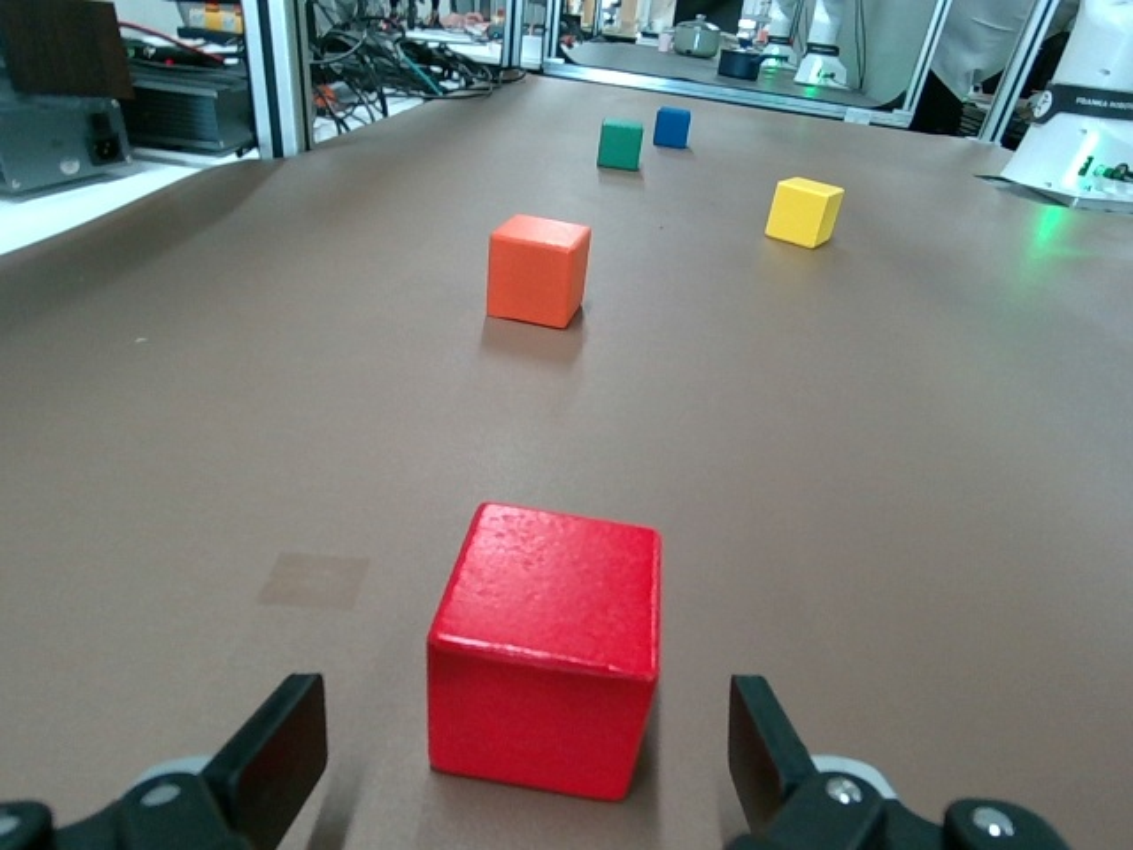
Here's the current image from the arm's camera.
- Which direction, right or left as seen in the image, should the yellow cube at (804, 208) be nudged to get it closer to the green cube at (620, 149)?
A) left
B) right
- A
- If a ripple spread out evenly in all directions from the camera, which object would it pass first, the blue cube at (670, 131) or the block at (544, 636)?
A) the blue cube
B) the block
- B
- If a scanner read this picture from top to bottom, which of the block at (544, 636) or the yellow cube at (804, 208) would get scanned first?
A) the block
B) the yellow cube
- B
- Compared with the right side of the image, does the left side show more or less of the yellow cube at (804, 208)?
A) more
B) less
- B
